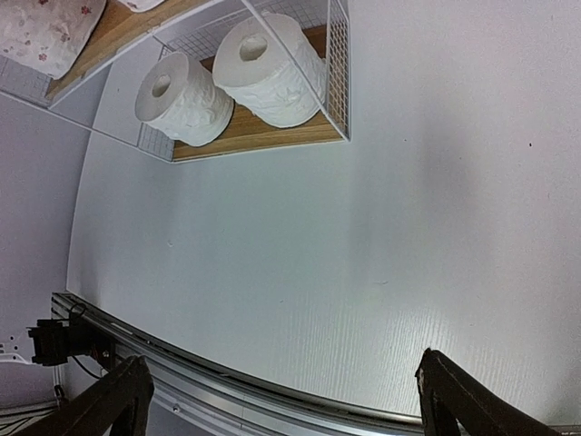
Estimate the distance between the camera and point [182, 381]. In cm, please. -> Approximately 41.8 centimetres.
Let me check the distance from point [465, 92] to point [182, 381]. In cm, please. -> Approximately 55.3 centimetres.
Tell me whether point [384, 209] is closer to the camera than point [99, 365]. (yes/no) -> Yes.
